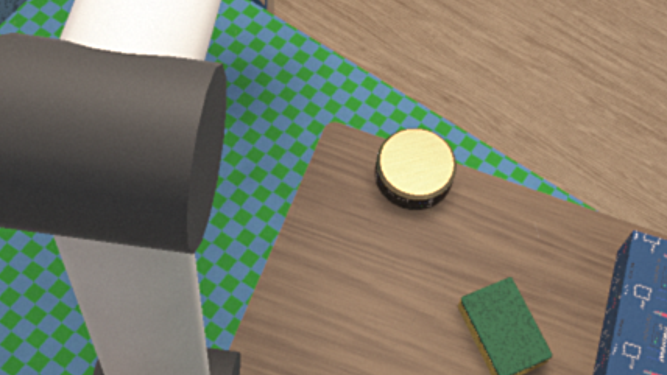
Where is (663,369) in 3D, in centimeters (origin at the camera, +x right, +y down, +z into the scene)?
(31.3, 17.4, 94.7)

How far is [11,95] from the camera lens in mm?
454

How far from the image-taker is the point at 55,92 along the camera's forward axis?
45.5 centimetres

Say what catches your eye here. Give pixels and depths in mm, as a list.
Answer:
- sponge [504, 330]: 991 mm
- can [415, 168]: 1055 mm

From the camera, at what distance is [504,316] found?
0.997m

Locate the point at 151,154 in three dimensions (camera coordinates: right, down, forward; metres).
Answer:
(-0.079, -0.014, 0.450)

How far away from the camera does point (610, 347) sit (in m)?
0.958

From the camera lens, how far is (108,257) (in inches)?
20.56

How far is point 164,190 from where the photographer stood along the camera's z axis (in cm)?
45.4

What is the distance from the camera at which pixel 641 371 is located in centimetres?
94.5

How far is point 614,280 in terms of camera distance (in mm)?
1029
